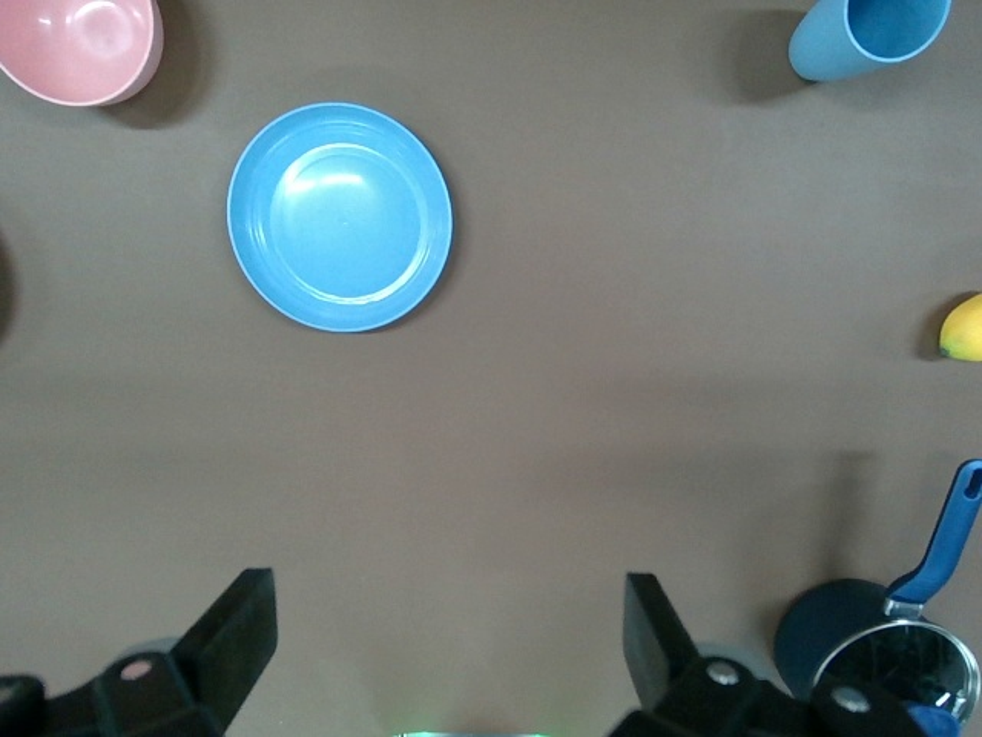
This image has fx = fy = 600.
### distance camera the blue plate @ <339, 200>
A rough figure will do.
Approximately 54 cm.

### Confirm or deny: the blue plate @ <339, 200> is wider than 40 cm.
Nope.

